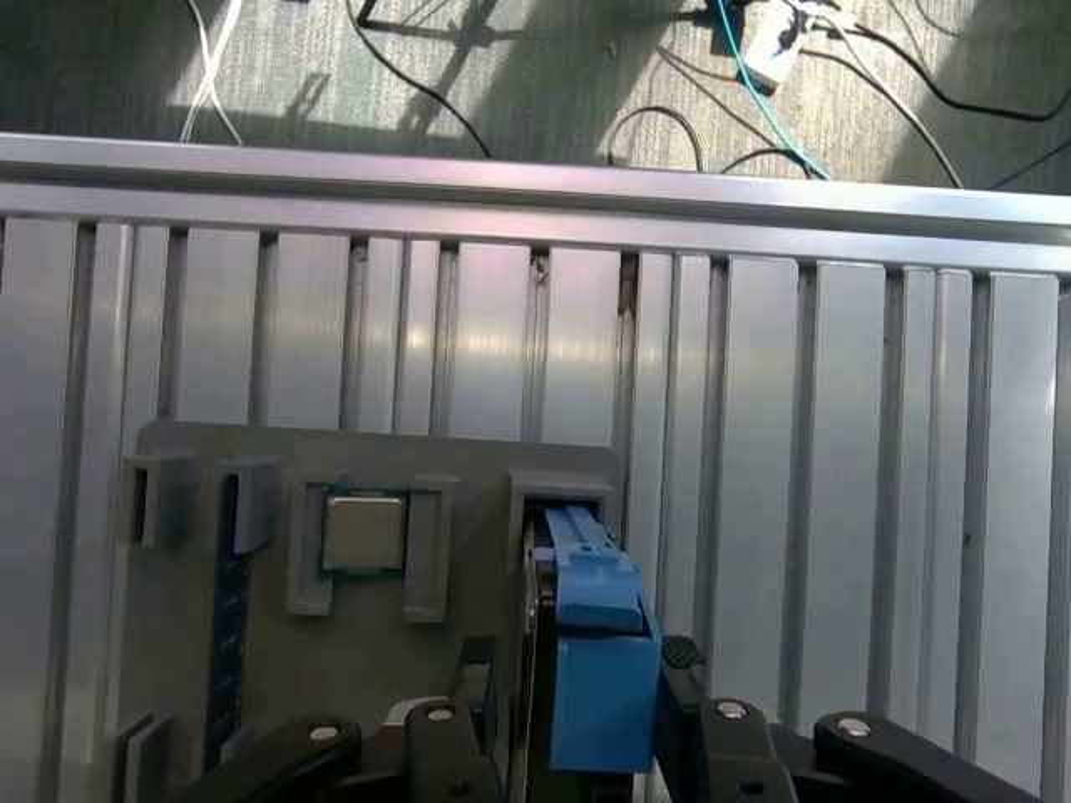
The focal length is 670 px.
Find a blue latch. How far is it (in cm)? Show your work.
Position in the image: (608, 628)
Edge pixels: (558, 640), (660, 638)
Size in the image = sqrt((660 - 558)^2 + (640 - 638)^2) = 102 px
Real size: about 2.0 cm
Depth = focal length * real size / size in the image = 670 * 2.0 / 102 = 13.1 cm
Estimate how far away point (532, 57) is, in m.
1.145
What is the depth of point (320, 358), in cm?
29.2
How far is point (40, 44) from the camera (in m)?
1.139
